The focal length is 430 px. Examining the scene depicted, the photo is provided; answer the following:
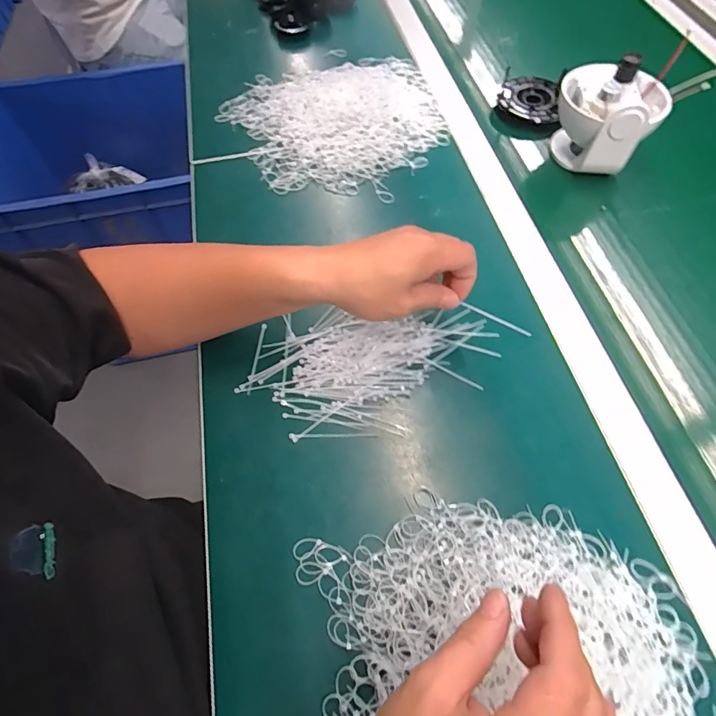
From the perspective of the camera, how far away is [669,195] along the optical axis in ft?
1.752

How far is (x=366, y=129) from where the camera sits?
577 millimetres

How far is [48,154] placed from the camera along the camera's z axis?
1.074 meters

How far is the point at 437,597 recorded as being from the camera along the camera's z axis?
1.026ft

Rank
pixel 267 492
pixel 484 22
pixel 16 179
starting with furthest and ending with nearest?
pixel 484 22
pixel 16 179
pixel 267 492

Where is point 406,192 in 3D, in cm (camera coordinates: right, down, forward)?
(6.0, -20.5, 53.6)

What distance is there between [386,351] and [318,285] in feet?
0.377

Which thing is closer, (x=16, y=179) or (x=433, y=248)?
(x=433, y=248)

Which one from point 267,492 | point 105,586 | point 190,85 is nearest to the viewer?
point 105,586

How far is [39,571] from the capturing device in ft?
0.749

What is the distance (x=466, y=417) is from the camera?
1.289 feet

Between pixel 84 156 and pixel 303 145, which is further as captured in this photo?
pixel 84 156

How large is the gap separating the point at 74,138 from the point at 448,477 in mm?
1238

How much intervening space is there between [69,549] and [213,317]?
0.184 metres

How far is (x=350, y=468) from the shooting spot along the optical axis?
373 millimetres

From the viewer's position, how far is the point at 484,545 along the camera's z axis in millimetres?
327

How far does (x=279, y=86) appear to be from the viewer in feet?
2.094

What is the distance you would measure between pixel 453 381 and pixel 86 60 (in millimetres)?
1319

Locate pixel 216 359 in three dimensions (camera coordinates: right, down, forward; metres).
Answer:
(-0.140, 0.001, 0.426)

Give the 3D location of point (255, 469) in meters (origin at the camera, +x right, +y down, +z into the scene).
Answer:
(-0.088, 0.096, 0.374)

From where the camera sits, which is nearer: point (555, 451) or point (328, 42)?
point (555, 451)

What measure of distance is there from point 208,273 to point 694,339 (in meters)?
0.458

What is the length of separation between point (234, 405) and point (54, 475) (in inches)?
6.61
